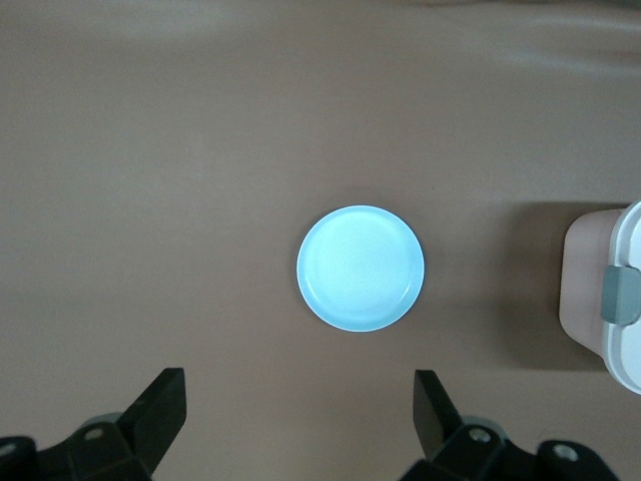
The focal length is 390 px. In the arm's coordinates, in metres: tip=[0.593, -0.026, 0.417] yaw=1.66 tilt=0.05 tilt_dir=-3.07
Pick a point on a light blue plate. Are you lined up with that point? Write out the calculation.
Light blue plate: pixel (362, 265)
Spot straight below the gripper: (317, 275)
Error right in the picture: about 0.067 m
Error up in the picture: about 0.016 m
Picture right, in the arm's axes = (cos(yaw), sin(yaw)) = (cos(1.66), sin(1.66)) = (-0.089, 0.996)
Picture up, in the arm's axes = (-sin(yaw), cos(yaw)) = (-0.996, -0.089)
Move = error right * picture right + error up * picture up = 0.067 * (-0.089, 0.996) + 0.016 * (-0.996, -0.089) = (-0.022, 0.065) m
New position = tip + move = (0.593, -0.026) + (-0.022, 0.065) = (0.571, 0.039) m
Distance to move = sqrt((-0.022)^2 + 0.065^2) = 0.069 m
Lined up (within 0.02 m)? 0.069 >= 0.02, so no
